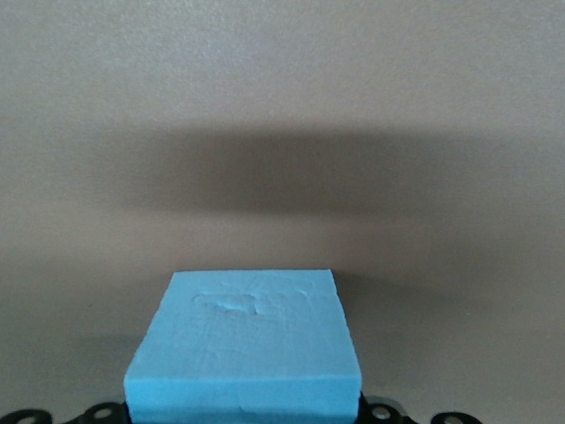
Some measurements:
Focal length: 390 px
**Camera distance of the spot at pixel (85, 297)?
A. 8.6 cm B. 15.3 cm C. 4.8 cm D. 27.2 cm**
B.

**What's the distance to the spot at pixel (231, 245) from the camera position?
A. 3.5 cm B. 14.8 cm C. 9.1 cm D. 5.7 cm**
B.

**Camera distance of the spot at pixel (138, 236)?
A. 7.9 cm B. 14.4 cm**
B.

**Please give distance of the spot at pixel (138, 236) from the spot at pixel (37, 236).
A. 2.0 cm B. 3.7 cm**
B.

